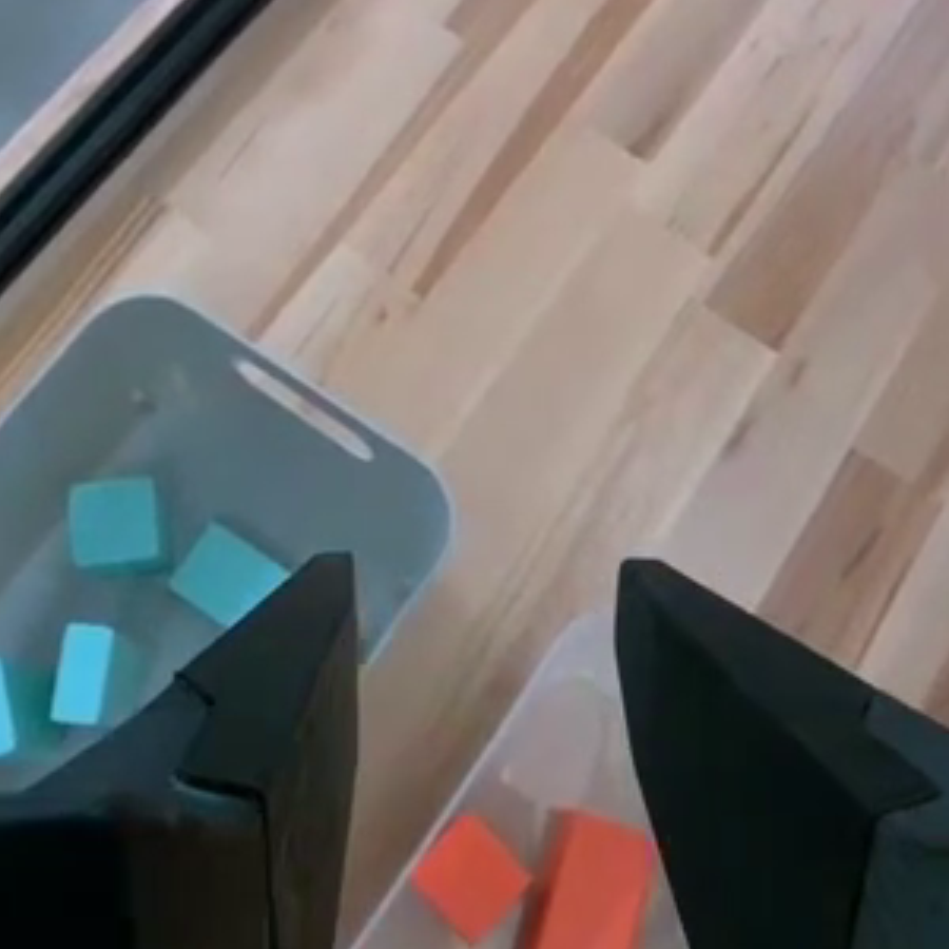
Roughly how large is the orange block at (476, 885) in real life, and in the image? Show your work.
True size ≈ 3.2 cm
Opposite edges: (437, 839), (503, 916)
Apparent size = √((503 − 437)² + (916 − 839)²) = 101 px
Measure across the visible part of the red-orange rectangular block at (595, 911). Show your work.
True size ≈ 3.2 cm
Opposite edges: (546, 900), (641, 922)
Apparent size = √((641 − 546)² + (922 − 900)²) = 98 px
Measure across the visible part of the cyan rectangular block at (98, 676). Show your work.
True size ≈ 2.8 cm
Opposite edges: (91, 721), (106, 628)
Apparent size = √((106 − 91)² + (721 − 628)²) = 94 px
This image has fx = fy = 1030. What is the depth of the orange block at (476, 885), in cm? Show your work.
Depth = focal length × true size / apparent size = 1030 × 3.2 / 101 = 32.6 cm
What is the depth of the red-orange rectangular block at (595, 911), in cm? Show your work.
Depth = focal length × true size / apparent size = 1030 × 3.2 / 98 = 33.6 cm
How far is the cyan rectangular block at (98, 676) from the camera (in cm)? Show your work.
Depth = focal length × true size / apparent size = 1030 × 2.8 / 94 = 30.7 cm
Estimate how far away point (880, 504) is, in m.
0.41
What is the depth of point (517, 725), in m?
0.38
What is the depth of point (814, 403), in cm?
42.6
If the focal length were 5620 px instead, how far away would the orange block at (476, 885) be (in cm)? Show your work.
Depth = focal length × true size / apparent size = 5620 × 3.2 / 101 = 178.1 cm
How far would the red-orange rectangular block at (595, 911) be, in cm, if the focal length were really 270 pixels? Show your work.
Depth = focal length × true size / apparent size = 270 × 3.2 / 98 = 8.8 cm
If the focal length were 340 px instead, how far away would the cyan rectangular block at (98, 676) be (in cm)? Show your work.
Depth = focal length × true size / apparent size = 340 × 2.8 / 94 = 10.1 cm
